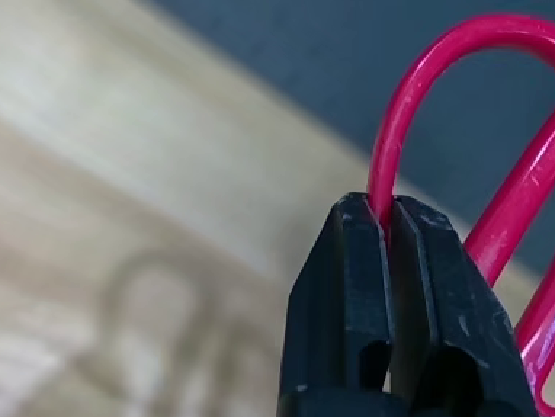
Q1. Compare point (523, 122) with point (339, 289): which one is closer to the camera?
A1. Point (339, 289)

Q2. distance from camera to point (163, 346)?
A2. 213 mm

Q3. Can you measure point (523, 122) to point (493, 359)?
A3. 226 mm

Q4. For this image, determine the depth of point (427, 353).
A4. 74 mm

Q5. Give the depth of point (304, 371) relative to the camera.
A5. 78 mm

